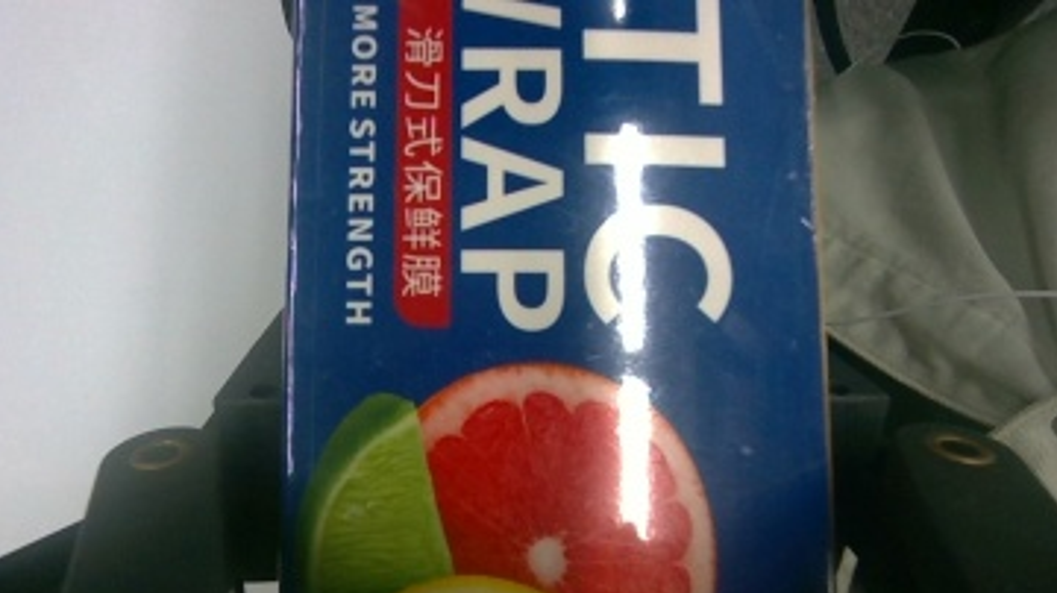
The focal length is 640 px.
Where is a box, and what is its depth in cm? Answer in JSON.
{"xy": [559, 477], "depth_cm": 6.3}
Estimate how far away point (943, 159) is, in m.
0.290
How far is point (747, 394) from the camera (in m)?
0.063
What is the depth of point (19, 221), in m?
0.266
